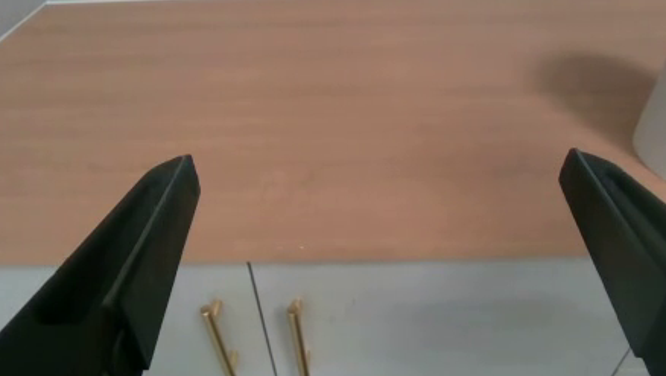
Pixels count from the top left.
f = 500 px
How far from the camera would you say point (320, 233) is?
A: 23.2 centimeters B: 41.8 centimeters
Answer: B: 41.8 centimeters
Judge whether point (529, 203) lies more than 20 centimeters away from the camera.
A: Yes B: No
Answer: A: Yes
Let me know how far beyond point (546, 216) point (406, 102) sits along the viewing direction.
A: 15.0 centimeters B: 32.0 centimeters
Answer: A: 15.0 centimeters
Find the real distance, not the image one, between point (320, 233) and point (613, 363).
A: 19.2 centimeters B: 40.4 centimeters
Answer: B: 40.4 centimeters
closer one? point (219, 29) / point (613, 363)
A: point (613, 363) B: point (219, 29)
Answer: A: point (613, 363)
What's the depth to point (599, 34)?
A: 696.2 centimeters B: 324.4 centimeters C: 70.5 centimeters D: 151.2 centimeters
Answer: C: 70.5 centimeters
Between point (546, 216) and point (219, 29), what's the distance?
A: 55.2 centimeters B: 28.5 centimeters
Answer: A: 55.2 centimeters
